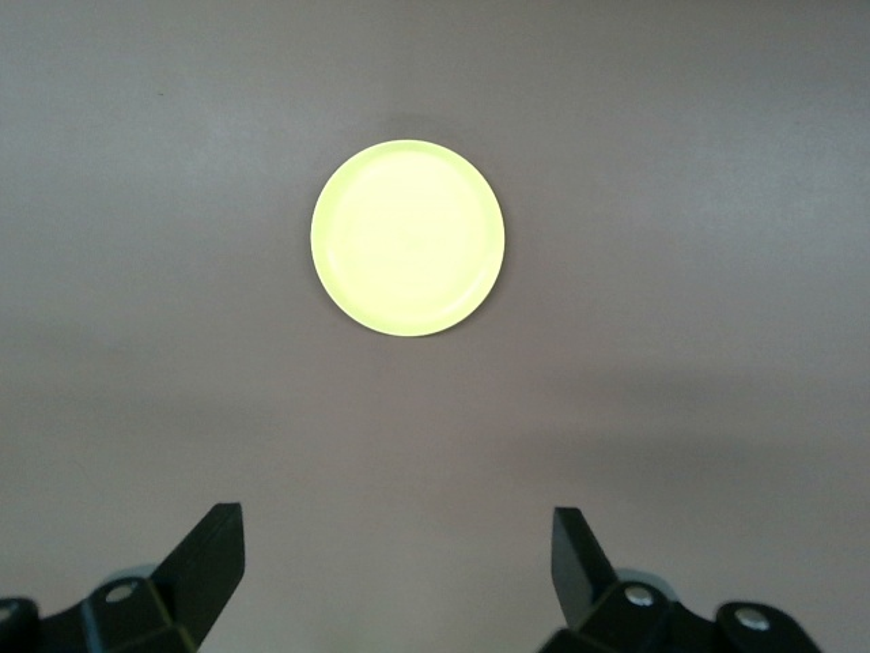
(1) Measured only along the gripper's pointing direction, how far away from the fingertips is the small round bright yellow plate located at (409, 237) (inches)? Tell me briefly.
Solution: About 14.4 inches, forward only.
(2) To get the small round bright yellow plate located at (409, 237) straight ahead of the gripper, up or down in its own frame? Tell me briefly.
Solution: Shift up.
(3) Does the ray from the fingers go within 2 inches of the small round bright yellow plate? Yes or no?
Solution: No.
